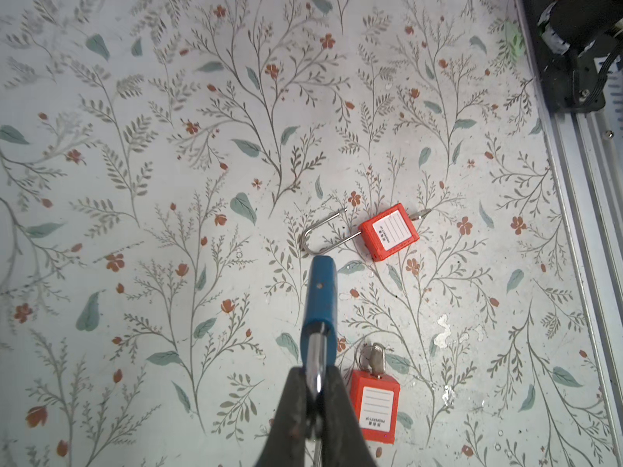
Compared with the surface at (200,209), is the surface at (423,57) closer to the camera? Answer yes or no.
no
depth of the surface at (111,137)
roughly 26.3 centimetres
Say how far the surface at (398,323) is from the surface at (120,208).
roughly 28.8 centimetres
